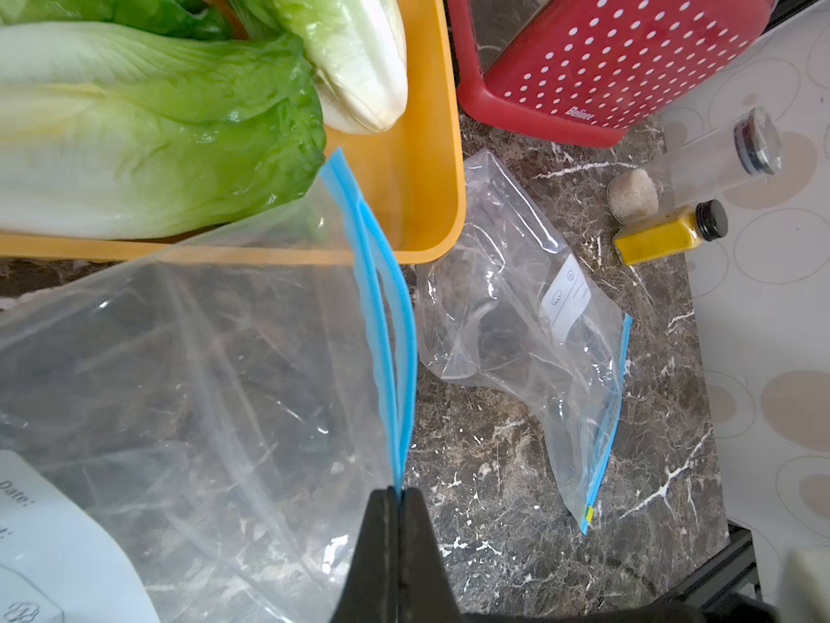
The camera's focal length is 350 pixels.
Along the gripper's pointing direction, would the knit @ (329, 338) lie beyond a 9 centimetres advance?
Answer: Not visible.
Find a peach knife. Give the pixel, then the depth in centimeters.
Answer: Not in this picture.
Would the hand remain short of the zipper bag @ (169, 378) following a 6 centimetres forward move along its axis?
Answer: Yep.
